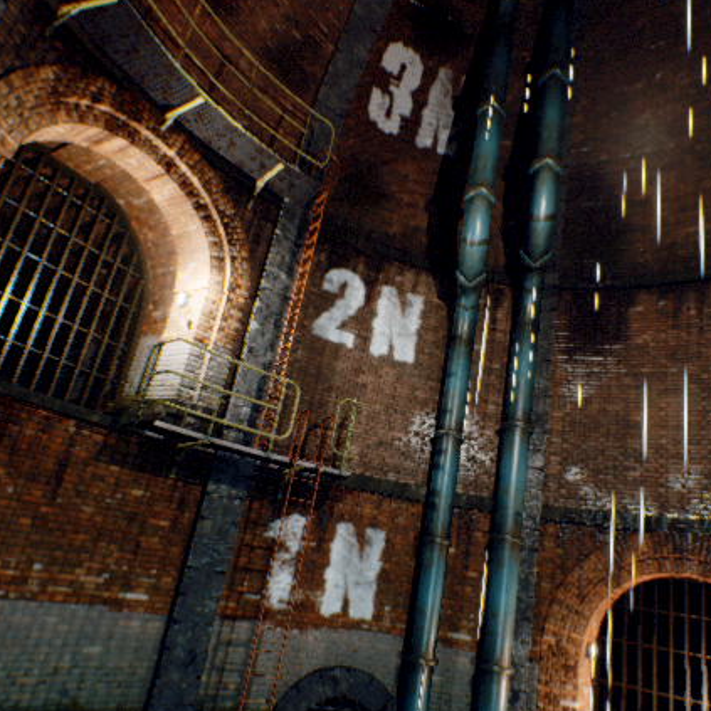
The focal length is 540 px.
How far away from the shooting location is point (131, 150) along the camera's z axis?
934 centimetres

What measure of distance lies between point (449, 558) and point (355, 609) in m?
1.95

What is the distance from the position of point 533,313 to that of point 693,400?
11.3 ft

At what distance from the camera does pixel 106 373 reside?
11.4m

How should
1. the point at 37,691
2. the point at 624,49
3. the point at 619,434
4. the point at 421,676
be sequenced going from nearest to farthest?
the point at 37,691, the point at 421,676, the point at 619,434, the point at 624,49

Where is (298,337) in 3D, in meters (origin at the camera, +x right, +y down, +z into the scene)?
(-1.04, -0.32, 10.62)

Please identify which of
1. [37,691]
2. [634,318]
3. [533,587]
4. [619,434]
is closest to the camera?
[37,691]

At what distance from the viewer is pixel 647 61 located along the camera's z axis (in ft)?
37.5

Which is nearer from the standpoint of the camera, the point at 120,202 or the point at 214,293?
the point at 214,293

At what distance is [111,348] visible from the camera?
1239cm

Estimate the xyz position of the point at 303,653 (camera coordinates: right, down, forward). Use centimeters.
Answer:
(-86, 510, 897)

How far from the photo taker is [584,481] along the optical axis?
976 centimetres

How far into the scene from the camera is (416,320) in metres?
11.5

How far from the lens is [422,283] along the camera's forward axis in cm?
1185

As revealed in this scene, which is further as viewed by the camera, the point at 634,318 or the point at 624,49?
the point at 624,49

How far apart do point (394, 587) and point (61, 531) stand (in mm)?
5402

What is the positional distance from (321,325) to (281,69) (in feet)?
16.7

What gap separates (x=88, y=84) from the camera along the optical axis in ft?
27.7

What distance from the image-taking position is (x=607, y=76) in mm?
11809

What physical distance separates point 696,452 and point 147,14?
1183 centimetres

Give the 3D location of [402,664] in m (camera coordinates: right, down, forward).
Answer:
(0.85, 5.50, 9.10)

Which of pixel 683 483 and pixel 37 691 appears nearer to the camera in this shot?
pixel 37 691

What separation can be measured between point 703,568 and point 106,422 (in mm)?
9782
